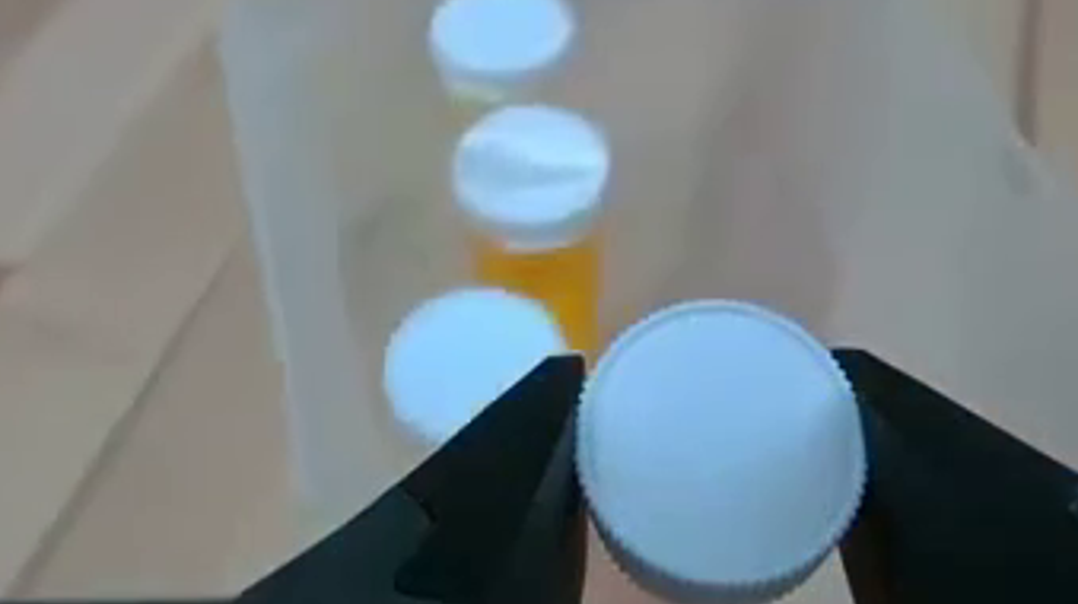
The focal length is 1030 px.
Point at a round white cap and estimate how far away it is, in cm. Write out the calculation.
Location: (504, 30)
Edge pixels: (430, 41), (570, 41)
Span in pixels = 570 - 430 = 140 px
Real span ≈ 2.6 cm
Depth = focal length × real span / span in pixels = 1030 × 2.6 / 140 = 19.1 cm
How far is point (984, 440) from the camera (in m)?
0.081
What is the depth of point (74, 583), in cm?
18.8
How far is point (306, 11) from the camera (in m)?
0.288
